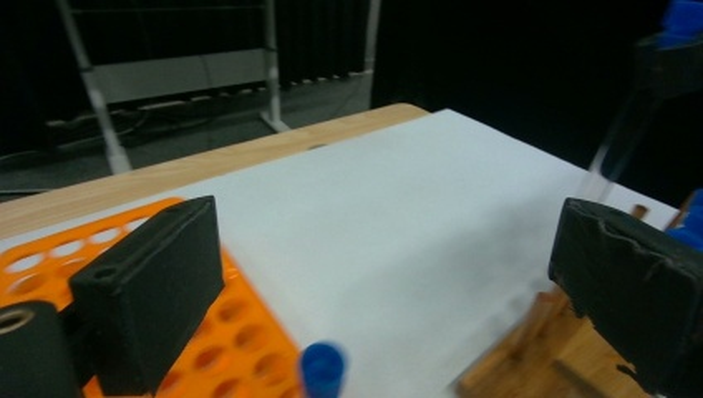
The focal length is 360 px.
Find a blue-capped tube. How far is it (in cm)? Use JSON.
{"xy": [322, 368], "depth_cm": 11.8}
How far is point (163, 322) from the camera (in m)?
0.067
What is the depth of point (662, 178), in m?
0.721
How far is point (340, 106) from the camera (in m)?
2.233
